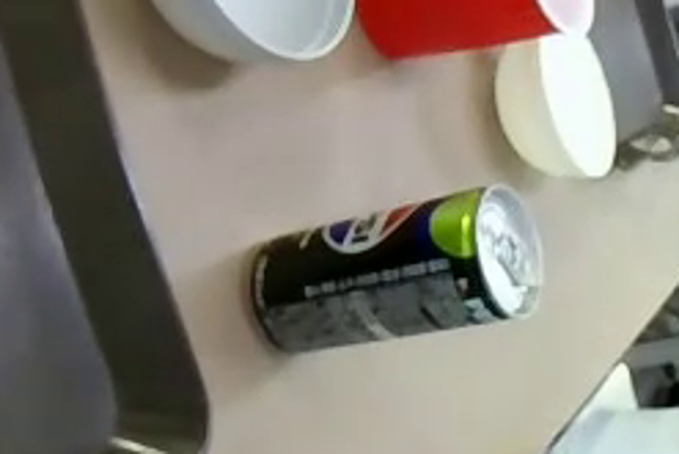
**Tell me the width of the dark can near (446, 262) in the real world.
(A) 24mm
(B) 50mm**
B

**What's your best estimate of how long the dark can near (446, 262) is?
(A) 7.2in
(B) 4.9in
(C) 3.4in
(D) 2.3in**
B

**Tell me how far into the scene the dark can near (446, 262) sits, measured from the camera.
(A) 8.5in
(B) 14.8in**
B

